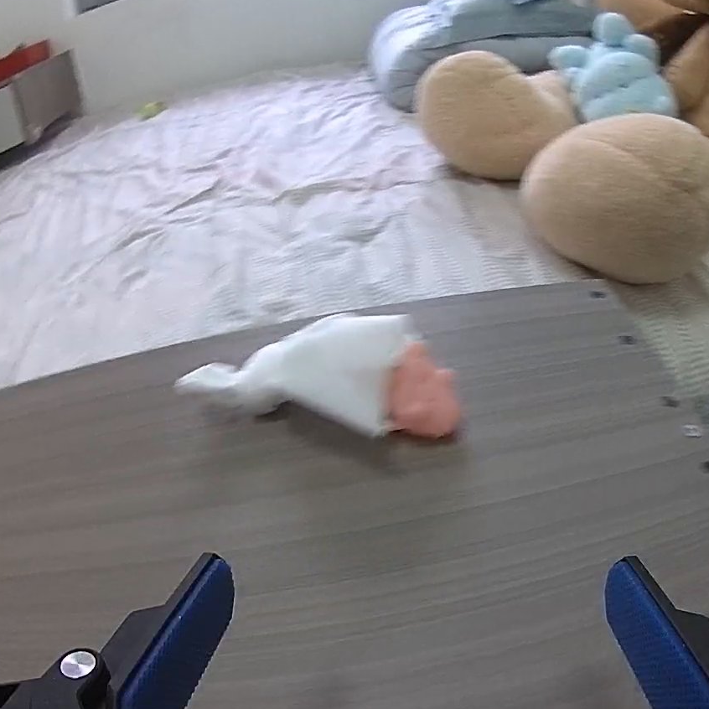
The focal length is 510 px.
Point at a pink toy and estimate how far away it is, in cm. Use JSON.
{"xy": [421, 399], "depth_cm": 22.9}
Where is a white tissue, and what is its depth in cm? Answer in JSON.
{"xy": [338, 361], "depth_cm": 21.5}
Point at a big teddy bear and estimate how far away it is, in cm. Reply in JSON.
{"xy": [622, 187], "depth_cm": 37.9}
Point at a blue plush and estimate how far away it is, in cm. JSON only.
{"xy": [613, 77], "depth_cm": 58.5}
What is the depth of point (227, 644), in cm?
18.1
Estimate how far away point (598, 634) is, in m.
0.183
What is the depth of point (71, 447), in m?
0.244
